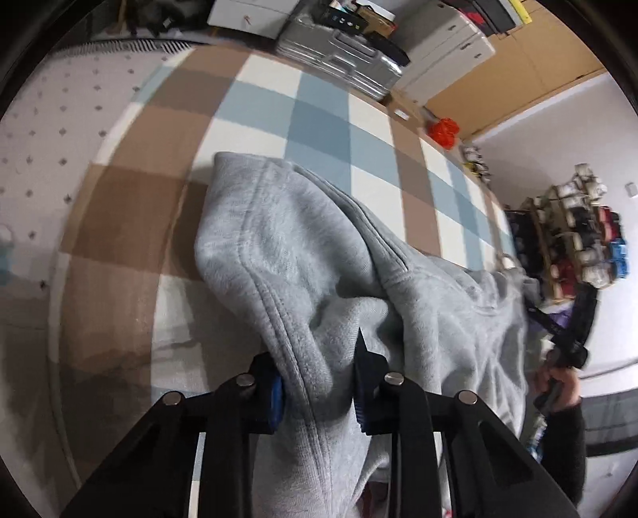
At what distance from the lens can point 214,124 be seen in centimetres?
14.9

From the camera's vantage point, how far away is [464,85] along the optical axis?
1.060m

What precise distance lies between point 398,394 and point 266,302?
62mm

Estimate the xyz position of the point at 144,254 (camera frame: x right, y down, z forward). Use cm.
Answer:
(-9.8, -0.8, 11.0)

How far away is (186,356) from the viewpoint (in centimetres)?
11.1

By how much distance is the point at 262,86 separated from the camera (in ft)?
0.584

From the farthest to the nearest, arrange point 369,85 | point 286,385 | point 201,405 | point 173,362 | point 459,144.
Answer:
1. point 459,144
2. point 369,85
3. point 173,362
4. point 286,385
5. point 201,405

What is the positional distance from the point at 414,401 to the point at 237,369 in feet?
0.312

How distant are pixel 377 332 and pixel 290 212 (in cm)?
8.3

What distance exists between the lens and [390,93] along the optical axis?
0.826 meters

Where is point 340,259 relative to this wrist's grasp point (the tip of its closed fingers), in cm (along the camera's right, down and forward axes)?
(1.1, -4.0, 0.9)

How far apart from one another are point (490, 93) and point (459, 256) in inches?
67.78

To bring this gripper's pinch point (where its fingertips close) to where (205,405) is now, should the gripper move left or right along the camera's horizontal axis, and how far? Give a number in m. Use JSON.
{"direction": "left", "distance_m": 0.038}

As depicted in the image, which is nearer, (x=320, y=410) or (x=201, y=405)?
(x=201, y=405)

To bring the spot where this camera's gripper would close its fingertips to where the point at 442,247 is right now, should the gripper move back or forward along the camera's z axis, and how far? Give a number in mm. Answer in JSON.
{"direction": "forward", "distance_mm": 119}

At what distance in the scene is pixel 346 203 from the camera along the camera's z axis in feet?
0.492

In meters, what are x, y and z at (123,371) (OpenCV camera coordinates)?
(-0.107, 0.056, 0.092)

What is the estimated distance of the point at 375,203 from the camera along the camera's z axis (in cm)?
21.1

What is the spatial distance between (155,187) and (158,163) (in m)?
0.020

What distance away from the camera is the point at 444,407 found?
0.066 meters

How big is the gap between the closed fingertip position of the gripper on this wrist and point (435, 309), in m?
0.076

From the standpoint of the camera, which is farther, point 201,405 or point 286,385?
point 286,385

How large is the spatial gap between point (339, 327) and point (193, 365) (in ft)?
0.264

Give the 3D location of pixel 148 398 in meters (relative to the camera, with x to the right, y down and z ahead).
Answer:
(-0.093, 0.069, 0.094)

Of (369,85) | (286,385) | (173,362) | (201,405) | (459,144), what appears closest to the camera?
(201,405)

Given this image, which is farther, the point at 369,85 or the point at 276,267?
the point at 369,85

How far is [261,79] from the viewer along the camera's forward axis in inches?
7.06
